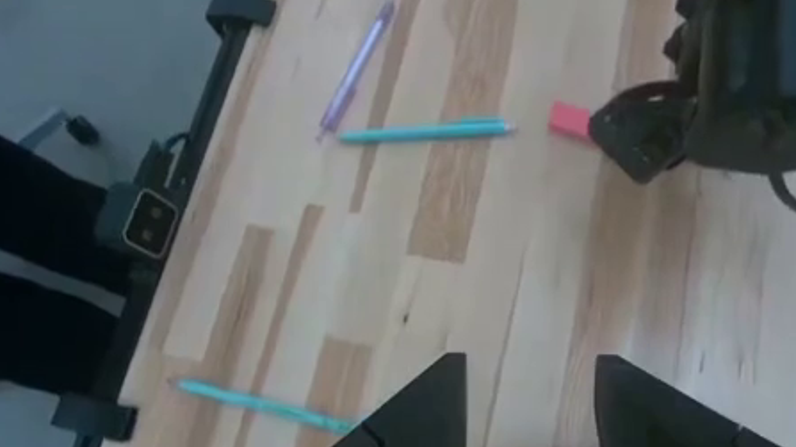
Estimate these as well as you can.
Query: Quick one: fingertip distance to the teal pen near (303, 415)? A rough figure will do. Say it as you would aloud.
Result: Thirty-four centimetres.
